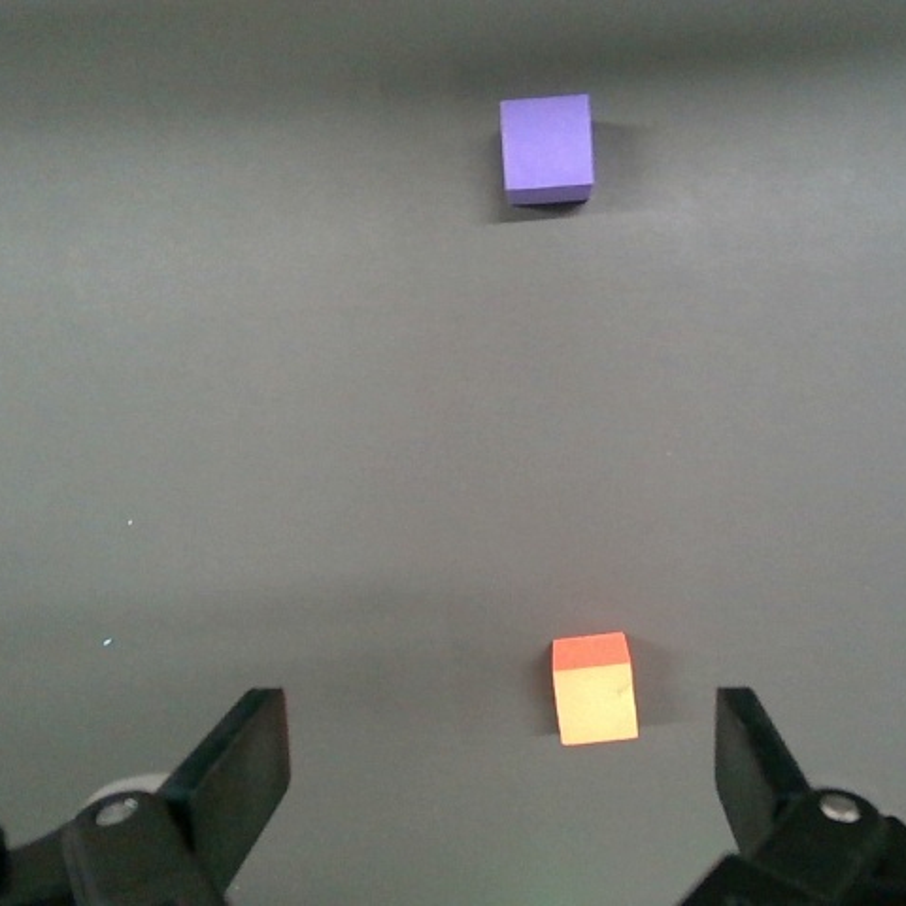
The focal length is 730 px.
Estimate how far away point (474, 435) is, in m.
0.60
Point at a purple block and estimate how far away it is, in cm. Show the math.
Pixel: (544, 131)
Endpoints: (544, 99), (551, 202)
Size in the image = √((551 − 544)² + (202 − 99)²) = 103 px
Actual size ≈ 6.9 cm
Distance from the camera = focal length × actual size ÷ size in the image = 730 × 6.9 ÷ 103 = 48.9 cm
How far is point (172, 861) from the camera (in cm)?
9.1
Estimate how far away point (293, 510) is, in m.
0.61
